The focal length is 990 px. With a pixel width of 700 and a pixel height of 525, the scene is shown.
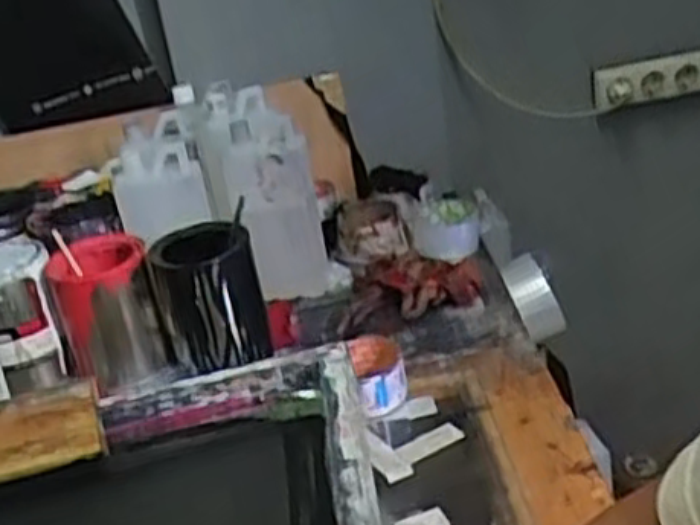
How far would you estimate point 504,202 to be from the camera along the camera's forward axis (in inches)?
56.13

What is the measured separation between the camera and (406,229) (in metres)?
1.218

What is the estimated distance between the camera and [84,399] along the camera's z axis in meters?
0.896

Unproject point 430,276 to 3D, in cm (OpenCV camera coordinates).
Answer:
(8.9, 1.6, 109.2)

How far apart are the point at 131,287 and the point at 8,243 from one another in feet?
0.526

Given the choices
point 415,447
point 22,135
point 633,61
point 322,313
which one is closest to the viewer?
point 415,447

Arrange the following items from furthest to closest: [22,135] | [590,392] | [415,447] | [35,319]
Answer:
[590,392], [22,135], [35,319], [415,447]

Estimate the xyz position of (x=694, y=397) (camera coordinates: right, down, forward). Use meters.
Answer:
(0.609, 0.239, 1.757)

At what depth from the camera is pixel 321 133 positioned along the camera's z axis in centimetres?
129.0

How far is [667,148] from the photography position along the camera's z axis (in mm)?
1517

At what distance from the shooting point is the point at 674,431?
1.776m

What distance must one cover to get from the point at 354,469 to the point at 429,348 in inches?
11.91

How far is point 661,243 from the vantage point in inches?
63.76

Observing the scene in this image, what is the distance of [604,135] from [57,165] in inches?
30.67

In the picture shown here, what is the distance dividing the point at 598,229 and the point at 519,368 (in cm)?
64.3

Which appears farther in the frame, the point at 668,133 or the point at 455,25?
the point at 668,133

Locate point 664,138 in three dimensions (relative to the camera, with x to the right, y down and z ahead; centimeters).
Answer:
(47.2, -18.7, 150.2)

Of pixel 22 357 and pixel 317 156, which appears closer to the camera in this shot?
pixel 22 357

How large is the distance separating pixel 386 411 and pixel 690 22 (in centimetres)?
80.5

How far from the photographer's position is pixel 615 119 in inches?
57.12

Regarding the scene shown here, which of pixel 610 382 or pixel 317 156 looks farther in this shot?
pixel 610 382

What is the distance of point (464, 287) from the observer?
1.092 m

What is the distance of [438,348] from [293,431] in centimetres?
22.5
